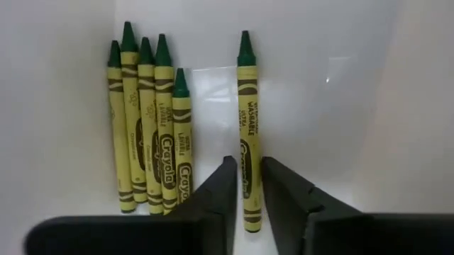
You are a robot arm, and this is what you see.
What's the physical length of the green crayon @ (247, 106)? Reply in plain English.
Approximately 9.6cm.

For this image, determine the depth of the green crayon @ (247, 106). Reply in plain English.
10.1cm, roughly.

